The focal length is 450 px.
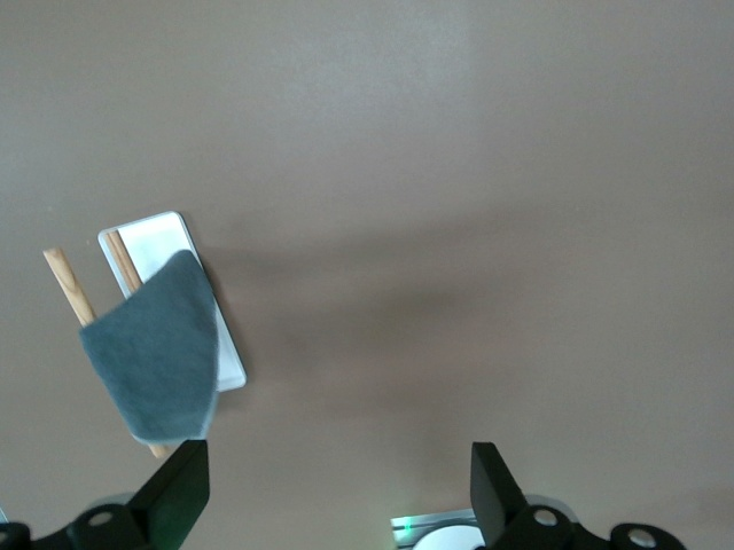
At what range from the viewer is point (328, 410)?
0.607 meters

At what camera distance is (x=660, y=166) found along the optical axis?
0.499m

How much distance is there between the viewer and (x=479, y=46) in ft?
1.520

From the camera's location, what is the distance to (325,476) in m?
0.641

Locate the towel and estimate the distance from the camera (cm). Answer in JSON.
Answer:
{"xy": [161, 355], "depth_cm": 45.8}

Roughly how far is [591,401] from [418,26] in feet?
1.682

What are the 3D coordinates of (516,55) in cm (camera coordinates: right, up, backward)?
(15.4, 23.7, -46.5)

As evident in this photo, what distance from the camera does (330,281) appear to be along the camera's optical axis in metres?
0.548

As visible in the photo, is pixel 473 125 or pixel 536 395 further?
pixel 536 395

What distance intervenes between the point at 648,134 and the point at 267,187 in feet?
1.413

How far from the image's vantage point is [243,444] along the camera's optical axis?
2.054ft

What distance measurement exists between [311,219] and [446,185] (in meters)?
0.162

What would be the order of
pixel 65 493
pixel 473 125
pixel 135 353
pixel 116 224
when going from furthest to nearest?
pixel 65 493
pixel 116 224
pixel 473 125
pixel 135 353

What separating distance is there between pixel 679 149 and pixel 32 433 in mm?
913

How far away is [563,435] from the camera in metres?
0.614

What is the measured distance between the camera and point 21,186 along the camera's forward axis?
0.516 metres

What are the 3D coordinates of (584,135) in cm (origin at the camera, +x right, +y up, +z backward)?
(23.7, 16.0, -48.9)

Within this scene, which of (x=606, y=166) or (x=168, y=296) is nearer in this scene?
(x=168, y=296)

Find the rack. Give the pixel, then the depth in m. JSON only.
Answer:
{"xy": [154, 237], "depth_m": 0.533}
